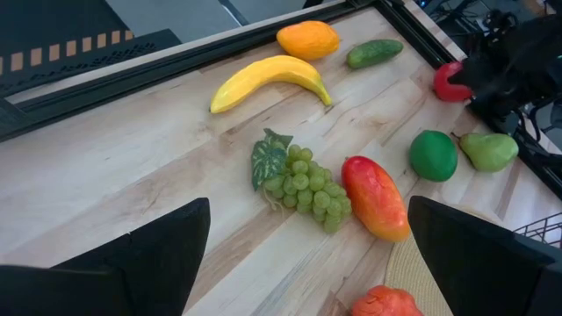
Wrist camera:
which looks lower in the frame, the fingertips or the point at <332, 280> the point at <332, 280>
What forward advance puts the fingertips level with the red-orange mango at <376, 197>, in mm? about 211 mm
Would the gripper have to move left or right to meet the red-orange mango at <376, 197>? right
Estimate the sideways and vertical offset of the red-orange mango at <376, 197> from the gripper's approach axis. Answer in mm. right by 101 mm and down by 103 mm
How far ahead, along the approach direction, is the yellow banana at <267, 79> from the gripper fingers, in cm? about 31.3 cm
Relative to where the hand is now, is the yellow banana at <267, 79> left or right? left
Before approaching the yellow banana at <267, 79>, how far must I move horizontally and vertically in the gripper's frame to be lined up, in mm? left by 34 mm and up by 28 mm
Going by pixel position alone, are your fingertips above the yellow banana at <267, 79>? no
